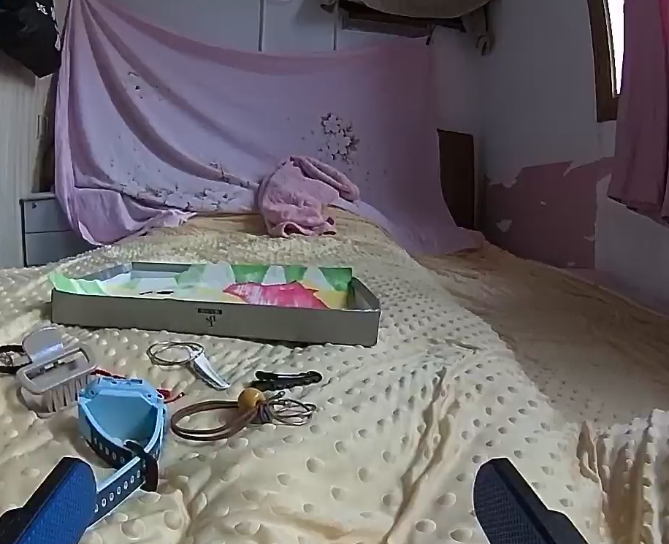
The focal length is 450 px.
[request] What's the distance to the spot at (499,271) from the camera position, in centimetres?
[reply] Estimated at 135.3 centimetres.
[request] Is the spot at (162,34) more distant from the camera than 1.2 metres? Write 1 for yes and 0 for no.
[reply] 1
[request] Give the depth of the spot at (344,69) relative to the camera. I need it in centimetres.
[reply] It's 190.7 centimetres away.
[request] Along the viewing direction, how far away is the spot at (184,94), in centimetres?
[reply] I'd say 176.2 centimetres.
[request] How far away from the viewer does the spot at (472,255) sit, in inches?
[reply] Roughly 62.3 inches from the viewpoint.
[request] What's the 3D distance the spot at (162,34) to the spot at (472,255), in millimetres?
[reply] It's about 1625 millimetres.
